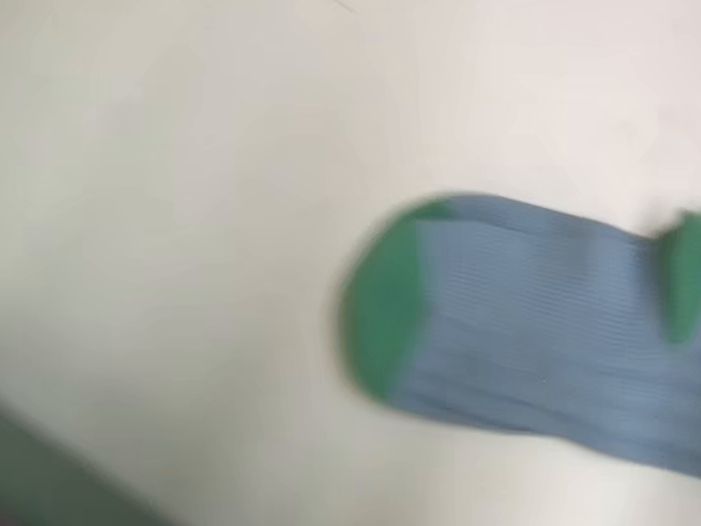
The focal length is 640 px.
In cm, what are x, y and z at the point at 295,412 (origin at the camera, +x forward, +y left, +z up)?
(30.8, 2.0, -6.3)

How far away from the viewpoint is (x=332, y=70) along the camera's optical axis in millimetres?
363

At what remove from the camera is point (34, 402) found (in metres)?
0.368

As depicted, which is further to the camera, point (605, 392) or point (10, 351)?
point (10, 351)

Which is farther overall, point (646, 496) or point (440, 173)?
point (440, 173)

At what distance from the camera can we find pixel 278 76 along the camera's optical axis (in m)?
0.376

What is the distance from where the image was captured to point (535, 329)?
0.878 ft

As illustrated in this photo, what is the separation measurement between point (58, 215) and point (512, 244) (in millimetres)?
247

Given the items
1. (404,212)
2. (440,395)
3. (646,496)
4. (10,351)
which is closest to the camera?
(646,496)

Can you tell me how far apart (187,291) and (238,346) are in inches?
1.62

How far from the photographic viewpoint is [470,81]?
32.5cm

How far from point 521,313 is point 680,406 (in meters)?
0.078

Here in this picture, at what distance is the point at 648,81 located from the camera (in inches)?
11.14

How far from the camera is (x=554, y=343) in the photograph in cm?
26.2

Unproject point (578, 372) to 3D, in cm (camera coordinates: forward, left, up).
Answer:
(25.5, -9.5, -4.4)

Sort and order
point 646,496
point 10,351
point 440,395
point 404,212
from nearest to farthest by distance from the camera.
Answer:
point 646,496 → point 440,395 → point 404,212 → point 10,351

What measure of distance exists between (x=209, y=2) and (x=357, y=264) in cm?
18.8

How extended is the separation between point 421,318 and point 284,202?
98mm

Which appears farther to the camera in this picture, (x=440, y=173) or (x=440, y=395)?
(x=440, y=173)

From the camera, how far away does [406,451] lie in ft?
0.918

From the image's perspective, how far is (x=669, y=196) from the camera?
10.27 inches

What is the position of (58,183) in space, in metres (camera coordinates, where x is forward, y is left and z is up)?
(0.412, 0.144, 0.039)

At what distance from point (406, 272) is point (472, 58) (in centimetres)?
11.3
